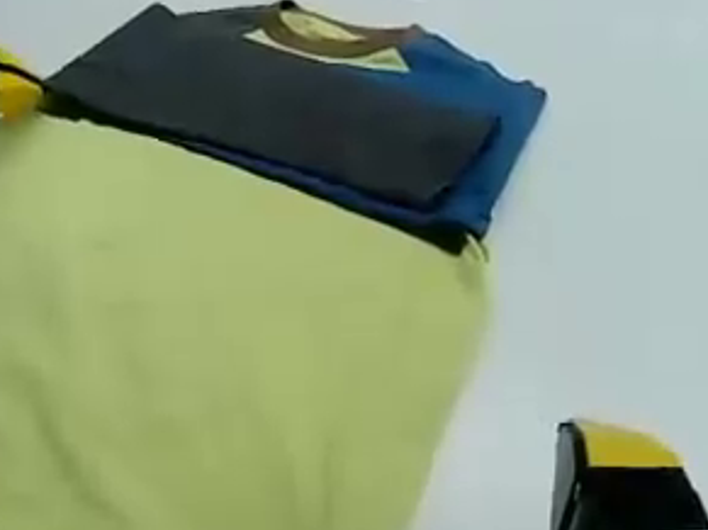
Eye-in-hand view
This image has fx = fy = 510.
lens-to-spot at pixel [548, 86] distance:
13.2 inches
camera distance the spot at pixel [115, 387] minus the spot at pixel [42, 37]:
-8.3 inches
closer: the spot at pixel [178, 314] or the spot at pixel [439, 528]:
the spot at pixel [439, 528]
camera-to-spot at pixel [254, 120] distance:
11.9 inches
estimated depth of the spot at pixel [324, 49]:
14.2 inches
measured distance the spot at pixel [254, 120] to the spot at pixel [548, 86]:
8.3 inches
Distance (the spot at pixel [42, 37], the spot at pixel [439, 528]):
20.6 inches
